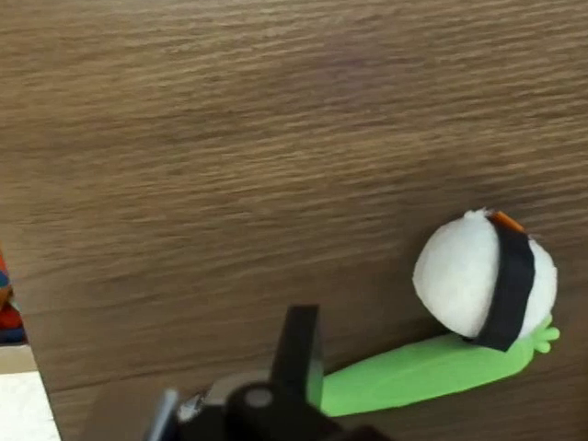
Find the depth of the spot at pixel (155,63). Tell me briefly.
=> Looks like 9.6 inches.
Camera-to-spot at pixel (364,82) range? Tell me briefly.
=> Roughly 9.5 inches.
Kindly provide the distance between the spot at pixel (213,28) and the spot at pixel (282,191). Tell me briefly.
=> Around 2.4 inches.
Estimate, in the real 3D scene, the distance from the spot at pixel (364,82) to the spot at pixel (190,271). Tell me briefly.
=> Best guess: 3.8 inches.
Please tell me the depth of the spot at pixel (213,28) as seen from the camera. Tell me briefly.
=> Depth: 9.5 inches.
